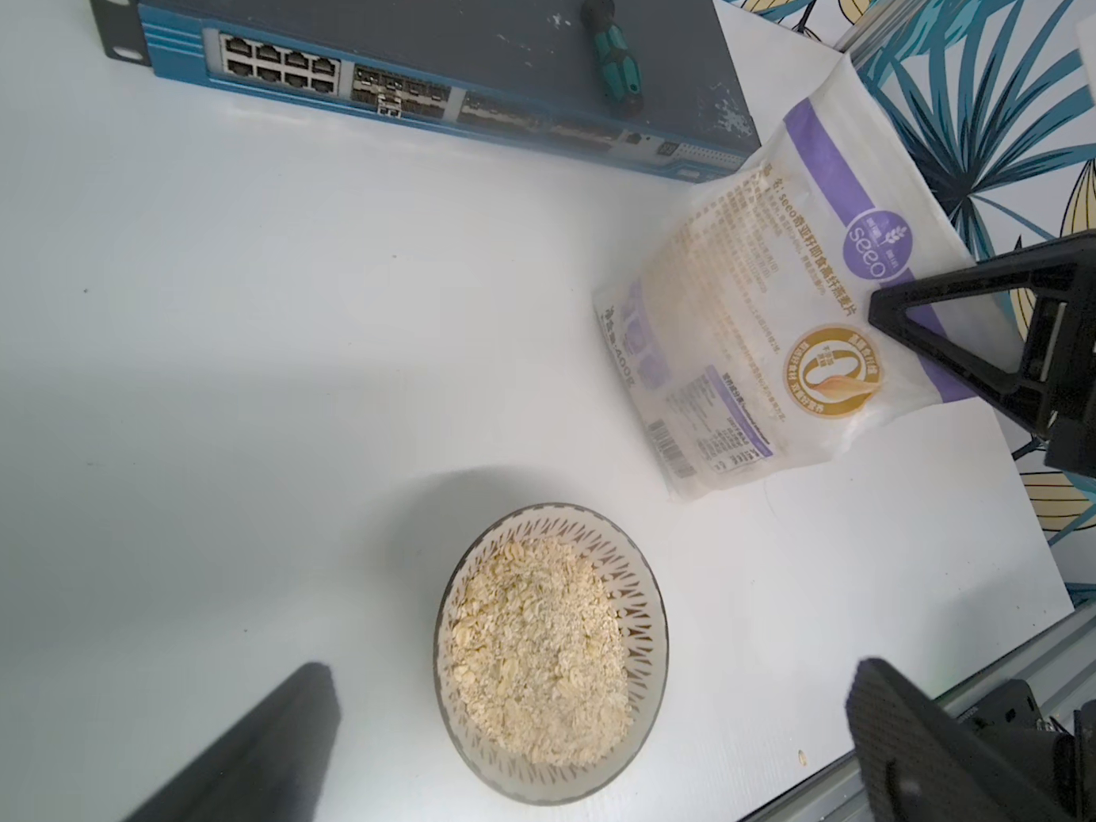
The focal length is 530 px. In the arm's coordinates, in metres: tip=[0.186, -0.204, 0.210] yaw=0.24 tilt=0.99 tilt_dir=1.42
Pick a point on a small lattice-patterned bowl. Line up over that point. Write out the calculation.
Small lattice-patterned bowl: at (531, 783)
Going straight down, the gripper lands at: (378, 651)
Offset right in the image ≈ 0.058 m
Offset up in the image ≈ -0.046 m
Image right, in the arm's axes = (cos(yaw), sin(yaw)) = (cos(0.24), sin(0.24)) = (0.971, 0.238)
Image up, in the arm's axes = (-sin(yaw), cos(yaw)) = (-0.238, 0.971)
Move = offset right · image right + offset up · image up = 0.058 · (0.971, 0.238) + (-0.046) · (-0.238, 0.971) = (0.067, -0.031) m
Goal = tip + move = (0.186, -0.204) + (0.067, -0.031) = (0.253, -0.235) m
Length of the move = √(0.067² + (-0.031)²) = 0.074 m
Lined up before moving (within 0.02 m)? 0.074 ≥ 0.02, so no
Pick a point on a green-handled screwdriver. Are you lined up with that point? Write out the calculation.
Green-handled screwdriver: at (616, 59)
Going straight down, the gripper lands at: (378, 651)
Offset right in the image ≈ 0.094 m
Offset up in the image ≈ 0.361 m
Image right, in the arm's axes = (cos(yaw), sin(yaw)) = (cos(0.24), sin(0.24)) = (0.971, 0.238)
Image up, in the arm's axes = (-sin(yaw), cos(yaw)) = (-0.238, 0.971)
Move = offset right · image right + offset up · image up = 0.094 · (0.971, 0.238) + 0.361 · (-0.238, 0.971) = (0.005, 0.373) m
Goal = tip + move = (0.186, -0.204) + (0.005, 0.373) = (0.191, 0.169) m
Length of the move = √(0.005² + 0.373²) = 0.373 m
Lined up (within 0.02 m)? 0.373 ≥ 0.02, so no
